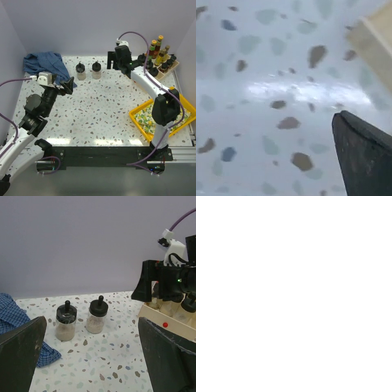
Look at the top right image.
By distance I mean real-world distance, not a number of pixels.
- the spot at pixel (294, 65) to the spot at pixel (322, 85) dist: 3.3cm
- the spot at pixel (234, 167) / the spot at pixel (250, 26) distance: 13.9cm
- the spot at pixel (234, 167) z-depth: 33.2cm
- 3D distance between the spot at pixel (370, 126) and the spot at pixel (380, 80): 22.2cm
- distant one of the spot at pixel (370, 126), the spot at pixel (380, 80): the spot at pixel (380, 80)
